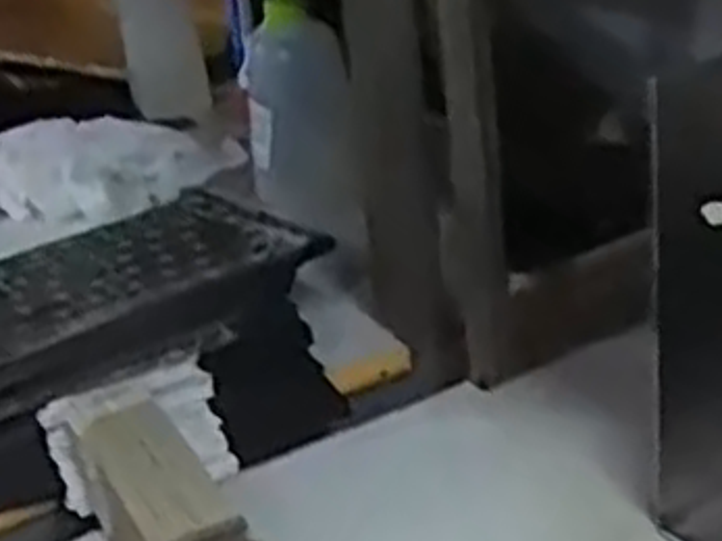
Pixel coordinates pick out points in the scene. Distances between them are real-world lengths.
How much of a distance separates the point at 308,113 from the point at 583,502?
15.21 inches

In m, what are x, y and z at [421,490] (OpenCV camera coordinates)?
(0.023, 0.084, 0.527)

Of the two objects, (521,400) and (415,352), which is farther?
(415,352)

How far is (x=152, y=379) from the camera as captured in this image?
0.568 meters

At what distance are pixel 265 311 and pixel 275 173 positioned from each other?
23.5 centimetres

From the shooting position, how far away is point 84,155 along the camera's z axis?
87.2cm

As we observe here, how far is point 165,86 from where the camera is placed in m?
1.055

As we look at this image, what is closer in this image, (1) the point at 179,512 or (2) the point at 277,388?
(1) the point at 179,512

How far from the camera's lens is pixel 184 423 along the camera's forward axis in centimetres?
56.6

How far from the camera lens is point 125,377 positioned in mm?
563

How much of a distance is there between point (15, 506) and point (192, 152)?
42.8cm

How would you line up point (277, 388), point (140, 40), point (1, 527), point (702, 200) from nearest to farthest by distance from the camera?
point (702, 200) < point (1, 527) < point (277, 388) < point (140, 40)

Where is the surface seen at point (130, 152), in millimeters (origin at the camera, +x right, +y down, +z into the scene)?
(-152, -78, 893)

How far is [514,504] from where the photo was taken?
1.670ft

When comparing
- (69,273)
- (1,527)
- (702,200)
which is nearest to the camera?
(702,200)

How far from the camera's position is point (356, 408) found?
612mm

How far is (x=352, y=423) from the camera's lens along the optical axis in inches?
23.77

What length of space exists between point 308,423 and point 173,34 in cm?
53.0

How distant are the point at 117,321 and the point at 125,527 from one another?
11.3cm

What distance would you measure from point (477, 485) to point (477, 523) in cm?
2.5

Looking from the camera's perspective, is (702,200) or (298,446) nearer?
(702,200)

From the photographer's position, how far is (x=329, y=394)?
2.007ft

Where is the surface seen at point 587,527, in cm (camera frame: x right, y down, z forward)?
(8.1, 9.2, 50.1)
